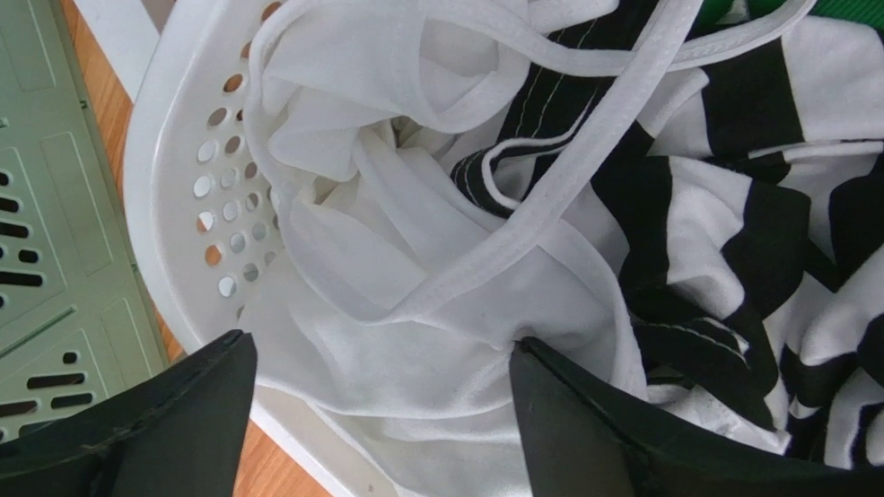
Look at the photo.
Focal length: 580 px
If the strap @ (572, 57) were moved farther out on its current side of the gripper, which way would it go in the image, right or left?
right

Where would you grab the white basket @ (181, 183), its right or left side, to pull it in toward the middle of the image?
right

